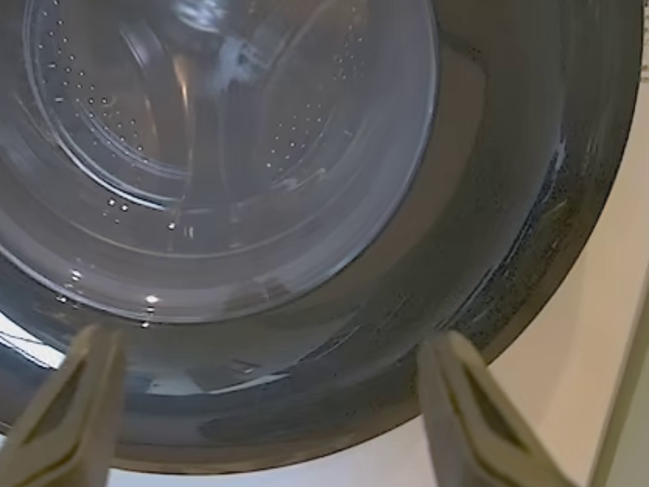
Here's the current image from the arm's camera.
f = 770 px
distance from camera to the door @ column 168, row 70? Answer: 43.2 cm from the camera.
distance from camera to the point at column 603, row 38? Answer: 38.2 cm from the camera.
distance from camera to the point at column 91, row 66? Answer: 42.8 cm from the camera.
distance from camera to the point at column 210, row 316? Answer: 48.1 cm from the camera.
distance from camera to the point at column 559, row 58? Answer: 39.1 cm from the camera.
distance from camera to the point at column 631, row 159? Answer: 45.3 cm from the camera.
